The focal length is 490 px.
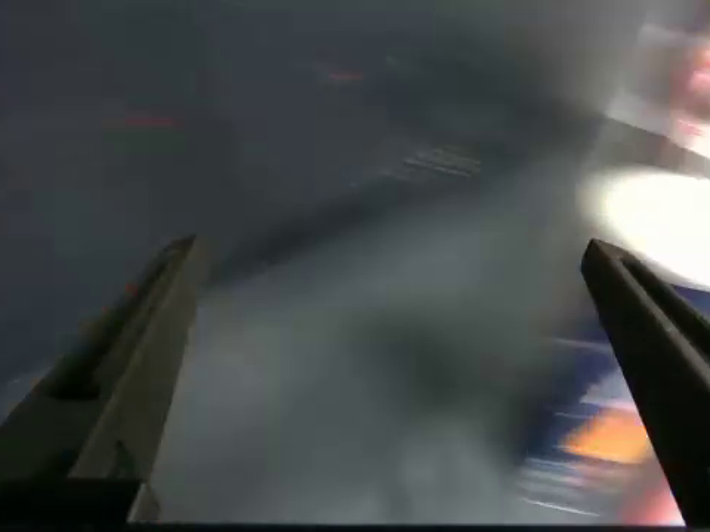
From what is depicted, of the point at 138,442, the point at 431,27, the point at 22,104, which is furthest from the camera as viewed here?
the point at 431,27

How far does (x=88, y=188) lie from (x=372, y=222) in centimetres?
23.1

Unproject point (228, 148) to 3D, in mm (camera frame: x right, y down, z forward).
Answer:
(-89, -83, 345)

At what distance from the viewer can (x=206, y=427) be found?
0.337 metres

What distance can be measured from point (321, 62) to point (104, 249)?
20.2 cm

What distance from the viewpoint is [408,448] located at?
1.104ft

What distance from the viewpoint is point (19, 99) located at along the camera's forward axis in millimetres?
263

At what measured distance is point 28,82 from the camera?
0.856ft

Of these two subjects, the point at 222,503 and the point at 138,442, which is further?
the point at 222,503

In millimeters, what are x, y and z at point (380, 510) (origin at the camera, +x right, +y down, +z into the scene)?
(17, 161, 315)

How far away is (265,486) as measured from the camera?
1.039 feet

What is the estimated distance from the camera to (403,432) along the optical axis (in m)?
0.342

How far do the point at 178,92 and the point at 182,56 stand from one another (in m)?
0.022

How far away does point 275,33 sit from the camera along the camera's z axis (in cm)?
32.7

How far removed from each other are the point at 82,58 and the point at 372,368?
272mm

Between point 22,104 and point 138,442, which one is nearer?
point 138,442

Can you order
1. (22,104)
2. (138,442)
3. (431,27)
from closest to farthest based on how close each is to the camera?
(138,442) → (22,104) → (431,27)

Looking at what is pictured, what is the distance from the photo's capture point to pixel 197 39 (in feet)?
0.983

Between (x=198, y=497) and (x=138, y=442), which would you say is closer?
(x=138, y=442)

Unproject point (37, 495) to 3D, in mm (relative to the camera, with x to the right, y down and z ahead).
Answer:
(-40, 29, 60)

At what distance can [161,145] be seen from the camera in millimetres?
320

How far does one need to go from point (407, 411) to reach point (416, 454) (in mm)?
30

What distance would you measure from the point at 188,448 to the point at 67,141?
0.209 m
